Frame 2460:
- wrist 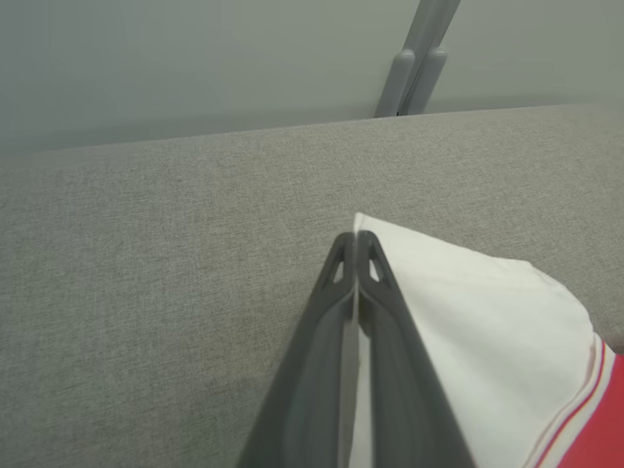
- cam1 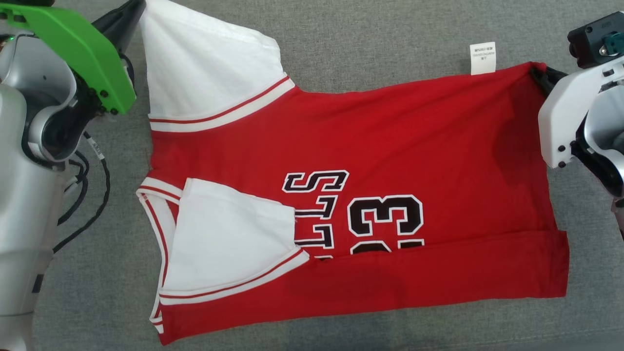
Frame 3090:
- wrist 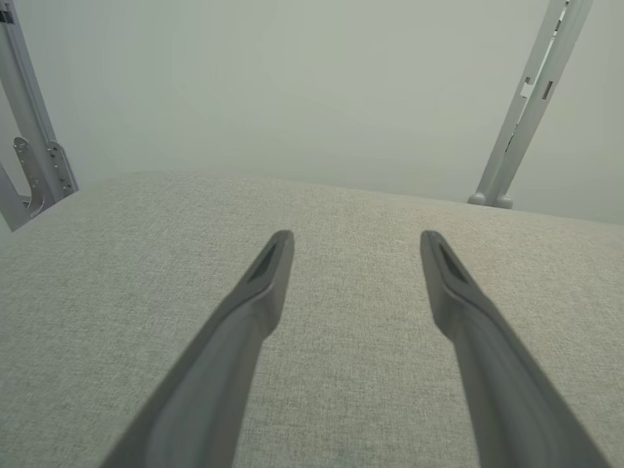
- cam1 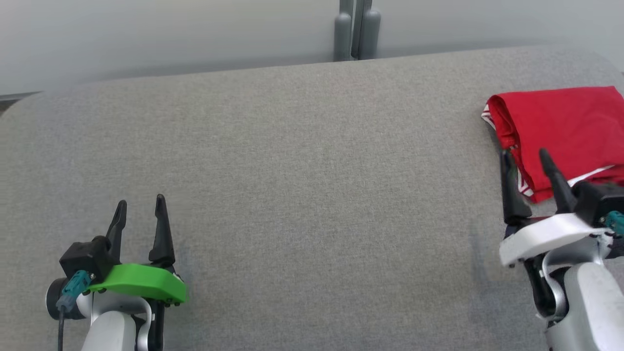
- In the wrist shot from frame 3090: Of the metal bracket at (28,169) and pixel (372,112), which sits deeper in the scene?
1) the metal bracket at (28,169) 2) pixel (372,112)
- 1)
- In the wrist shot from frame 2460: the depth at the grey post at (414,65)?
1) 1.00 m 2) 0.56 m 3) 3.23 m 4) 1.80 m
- 2)
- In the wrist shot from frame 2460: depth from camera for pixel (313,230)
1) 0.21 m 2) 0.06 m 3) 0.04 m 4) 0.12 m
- 1)
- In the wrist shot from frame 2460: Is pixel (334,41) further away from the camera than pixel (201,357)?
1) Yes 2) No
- 1)
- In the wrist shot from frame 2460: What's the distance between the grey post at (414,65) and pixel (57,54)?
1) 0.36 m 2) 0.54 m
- 2)
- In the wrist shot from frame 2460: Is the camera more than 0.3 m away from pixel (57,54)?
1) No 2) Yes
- 2)
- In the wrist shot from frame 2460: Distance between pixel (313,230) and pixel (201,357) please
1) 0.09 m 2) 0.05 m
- 1)
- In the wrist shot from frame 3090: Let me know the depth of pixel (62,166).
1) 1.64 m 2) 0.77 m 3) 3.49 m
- 2)
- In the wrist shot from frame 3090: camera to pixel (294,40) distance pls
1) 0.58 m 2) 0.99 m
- 1)
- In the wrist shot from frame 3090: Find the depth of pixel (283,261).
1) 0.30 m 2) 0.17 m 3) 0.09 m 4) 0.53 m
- 3)
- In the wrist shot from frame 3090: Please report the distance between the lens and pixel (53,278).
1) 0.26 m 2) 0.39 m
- 1)
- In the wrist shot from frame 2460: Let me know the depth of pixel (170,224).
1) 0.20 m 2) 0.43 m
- 1)
